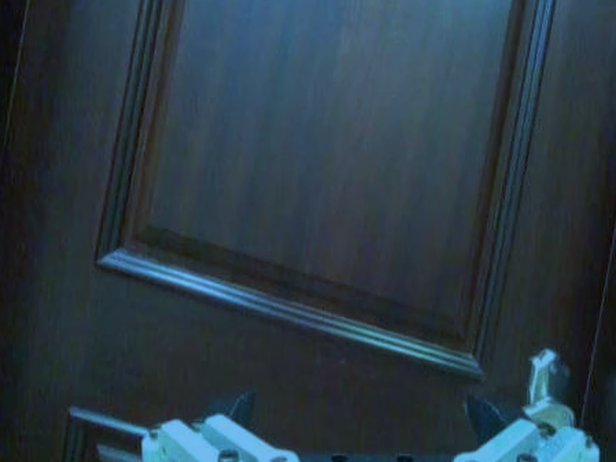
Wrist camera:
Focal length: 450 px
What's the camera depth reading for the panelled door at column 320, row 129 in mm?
480 mm.
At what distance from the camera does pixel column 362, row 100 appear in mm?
It's about 474 mm away.
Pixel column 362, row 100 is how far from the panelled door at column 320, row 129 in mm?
My estimate is 50 mm.
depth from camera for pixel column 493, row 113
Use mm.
I'd say 460 mm.
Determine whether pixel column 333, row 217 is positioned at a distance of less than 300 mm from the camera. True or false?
False
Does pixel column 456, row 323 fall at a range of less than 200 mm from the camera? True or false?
False
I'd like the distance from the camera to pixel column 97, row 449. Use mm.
Estimated at 480 mm.
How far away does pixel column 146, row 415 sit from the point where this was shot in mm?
478 mm, roughly.
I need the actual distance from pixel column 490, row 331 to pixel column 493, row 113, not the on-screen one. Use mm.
~172 mm
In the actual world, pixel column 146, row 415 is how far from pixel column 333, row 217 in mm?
About 254 mm.
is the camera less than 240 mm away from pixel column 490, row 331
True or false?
False
